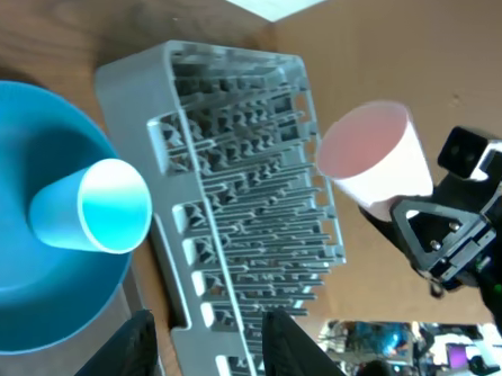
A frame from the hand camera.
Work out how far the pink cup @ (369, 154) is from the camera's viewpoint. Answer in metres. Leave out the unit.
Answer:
0.268
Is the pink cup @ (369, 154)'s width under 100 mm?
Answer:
Yes
